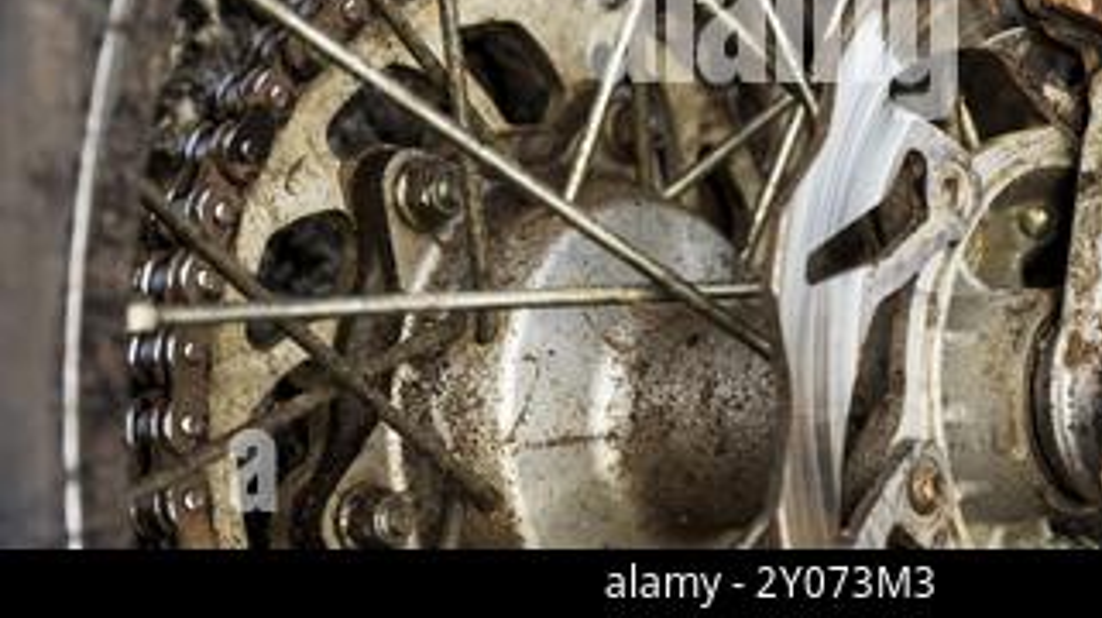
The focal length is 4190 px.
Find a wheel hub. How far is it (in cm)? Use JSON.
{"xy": [602, 393], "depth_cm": 107.3}
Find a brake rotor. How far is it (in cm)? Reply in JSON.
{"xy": [914, 310], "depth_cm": 101.7}
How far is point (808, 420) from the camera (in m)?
0.977
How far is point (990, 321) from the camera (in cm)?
103.7
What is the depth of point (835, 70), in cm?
99.8
